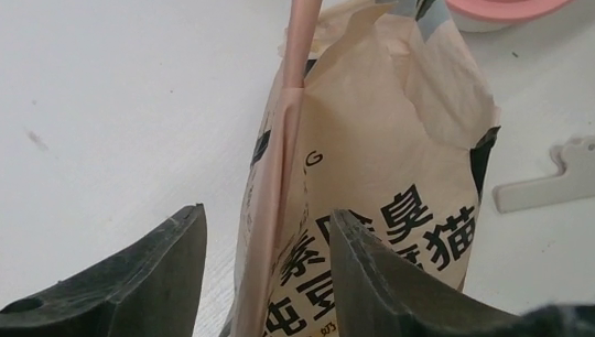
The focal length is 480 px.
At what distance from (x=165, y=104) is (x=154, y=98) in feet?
0.041

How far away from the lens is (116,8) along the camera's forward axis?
46.1cm

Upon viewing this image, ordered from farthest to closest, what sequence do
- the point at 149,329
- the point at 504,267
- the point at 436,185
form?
the point at 504,267 → the point at 436,185 → the point at 149,329

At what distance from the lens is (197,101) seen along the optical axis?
1.409 ft

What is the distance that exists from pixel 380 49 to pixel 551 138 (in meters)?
0.273

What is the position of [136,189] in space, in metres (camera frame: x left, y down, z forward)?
(0.142, 0.019, 0.416)

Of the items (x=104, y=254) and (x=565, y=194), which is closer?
(x=565, y=194)

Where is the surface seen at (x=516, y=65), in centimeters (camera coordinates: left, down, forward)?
(-18.6, -8.8, 40.9)

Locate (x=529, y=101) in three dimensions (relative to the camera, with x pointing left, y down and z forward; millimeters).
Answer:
(-193, -56, 401)

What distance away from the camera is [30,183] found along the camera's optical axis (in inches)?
16.81

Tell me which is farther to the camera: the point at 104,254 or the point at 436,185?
the point at 104,254

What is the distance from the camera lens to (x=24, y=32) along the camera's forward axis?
465 mm

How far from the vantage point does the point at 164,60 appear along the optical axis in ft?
1.451

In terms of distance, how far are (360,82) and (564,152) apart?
279mm

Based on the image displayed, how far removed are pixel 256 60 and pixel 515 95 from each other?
225 millimetres

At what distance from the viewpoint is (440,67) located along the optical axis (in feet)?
0.769

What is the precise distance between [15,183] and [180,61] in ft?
0.615

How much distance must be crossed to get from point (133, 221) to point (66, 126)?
0.116 metres

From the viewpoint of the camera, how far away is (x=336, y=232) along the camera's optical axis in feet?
0.442

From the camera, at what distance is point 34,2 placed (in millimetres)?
472

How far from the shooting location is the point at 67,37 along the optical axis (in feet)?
1.504

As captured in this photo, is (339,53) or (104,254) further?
(104,254)

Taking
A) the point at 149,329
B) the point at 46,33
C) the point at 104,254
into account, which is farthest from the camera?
the point at 46,33
